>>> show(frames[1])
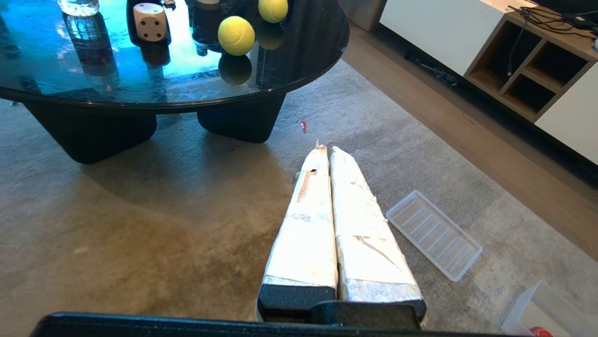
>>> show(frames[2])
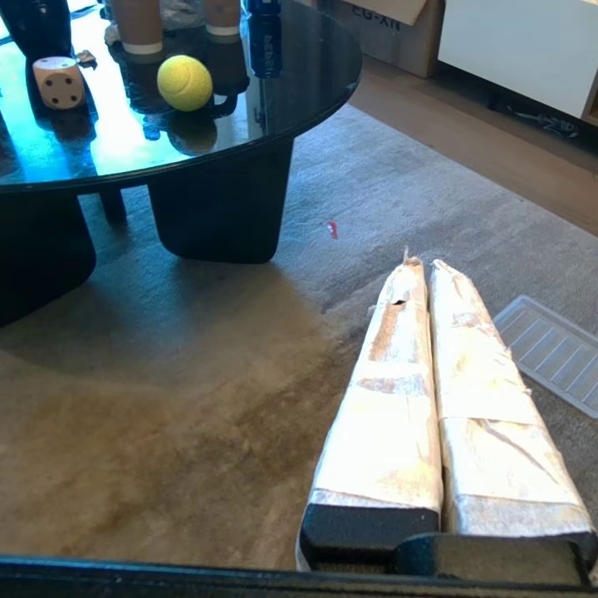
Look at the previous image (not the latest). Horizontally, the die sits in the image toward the left.
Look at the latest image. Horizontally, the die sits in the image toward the left.
